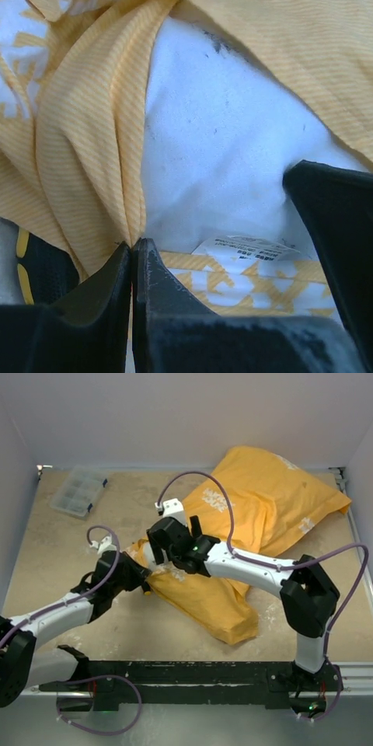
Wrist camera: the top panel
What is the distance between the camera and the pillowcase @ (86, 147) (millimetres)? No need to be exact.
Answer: 123 mm, roughly.
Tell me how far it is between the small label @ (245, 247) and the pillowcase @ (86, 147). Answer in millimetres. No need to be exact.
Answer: Straight line: 81 mm.
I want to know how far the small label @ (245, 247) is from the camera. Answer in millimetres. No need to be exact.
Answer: Maybe 151 mm.
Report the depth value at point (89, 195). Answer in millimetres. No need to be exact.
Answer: Depth: 133 mm.
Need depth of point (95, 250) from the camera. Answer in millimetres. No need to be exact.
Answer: The depth is 144 mm.
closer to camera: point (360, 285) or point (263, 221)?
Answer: It's point (360, 285).
